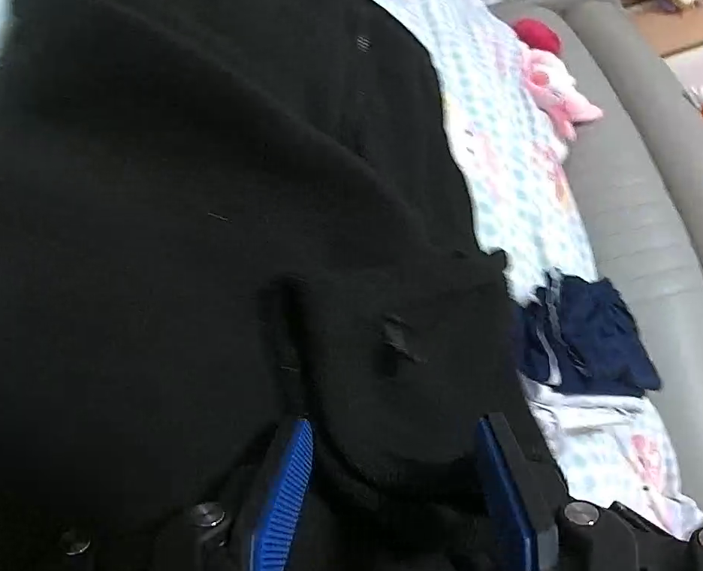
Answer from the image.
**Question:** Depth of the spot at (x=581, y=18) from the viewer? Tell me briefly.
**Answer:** Depth: 117.8cm.

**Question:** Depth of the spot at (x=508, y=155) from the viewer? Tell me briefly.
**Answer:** Depth: 71.3cm.

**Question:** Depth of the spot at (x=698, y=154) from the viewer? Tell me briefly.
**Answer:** Depth: 87.3cm.

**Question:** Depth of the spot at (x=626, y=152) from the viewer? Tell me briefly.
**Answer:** Depth: 97.4cm.

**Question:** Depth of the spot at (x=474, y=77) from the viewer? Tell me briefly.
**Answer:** Depth: 75.9cm.

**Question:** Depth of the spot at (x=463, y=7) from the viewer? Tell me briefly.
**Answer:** Depth: 93.9cm.

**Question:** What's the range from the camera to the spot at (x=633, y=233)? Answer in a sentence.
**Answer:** It's about 89.5cm away.

